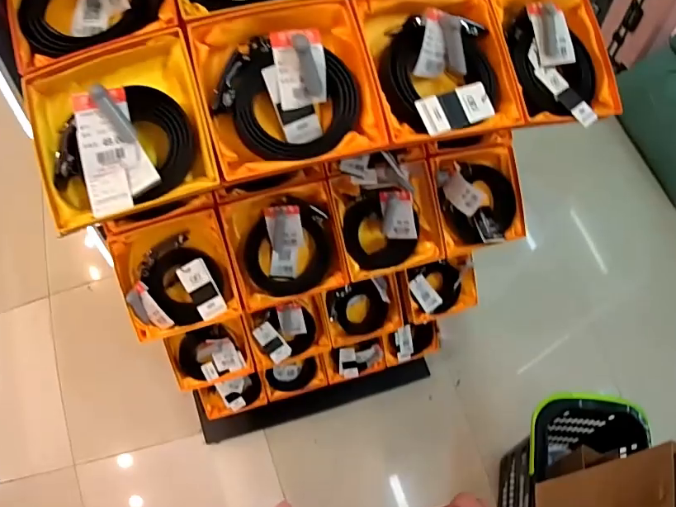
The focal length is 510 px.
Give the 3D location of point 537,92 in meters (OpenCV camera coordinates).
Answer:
(0.212, -0.174, 0.491)

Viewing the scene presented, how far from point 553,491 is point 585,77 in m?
0.731

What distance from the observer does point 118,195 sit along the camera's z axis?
401 millimetres

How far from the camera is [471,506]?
351 millimetres

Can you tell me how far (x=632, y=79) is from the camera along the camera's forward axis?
1.888 metres

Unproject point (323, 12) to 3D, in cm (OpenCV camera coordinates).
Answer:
(-0.8, -22.7, 43.9)

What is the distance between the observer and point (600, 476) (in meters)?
0.719

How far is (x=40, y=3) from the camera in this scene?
1.201 ft

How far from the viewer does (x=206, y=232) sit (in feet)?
2.167

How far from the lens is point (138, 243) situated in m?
0.637

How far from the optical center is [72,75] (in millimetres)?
382

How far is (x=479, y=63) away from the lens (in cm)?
48.0

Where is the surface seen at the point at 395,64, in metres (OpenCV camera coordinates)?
(0.057, -0.179, 0.456)

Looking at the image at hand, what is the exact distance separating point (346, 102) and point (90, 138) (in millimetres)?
226

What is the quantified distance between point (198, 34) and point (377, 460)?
1.142 m
